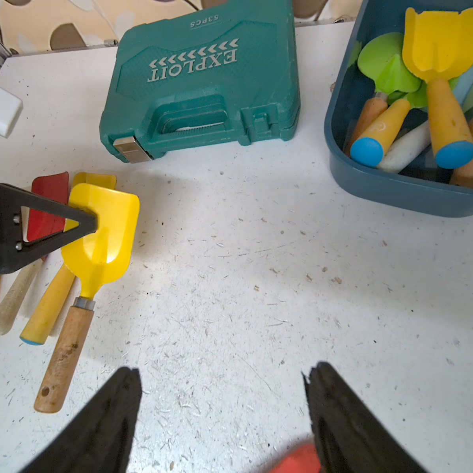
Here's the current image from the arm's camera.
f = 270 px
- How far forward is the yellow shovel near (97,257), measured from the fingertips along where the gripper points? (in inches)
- about 6 in
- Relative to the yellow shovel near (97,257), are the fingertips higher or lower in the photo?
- lower
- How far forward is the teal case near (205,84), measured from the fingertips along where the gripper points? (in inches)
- about 11 in
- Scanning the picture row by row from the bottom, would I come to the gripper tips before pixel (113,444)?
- no
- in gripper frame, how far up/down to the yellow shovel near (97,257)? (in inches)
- 2 in down
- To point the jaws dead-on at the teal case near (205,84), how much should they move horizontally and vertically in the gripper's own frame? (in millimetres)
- 17 mm to the left, 93 mm up
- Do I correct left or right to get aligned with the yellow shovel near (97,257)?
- left
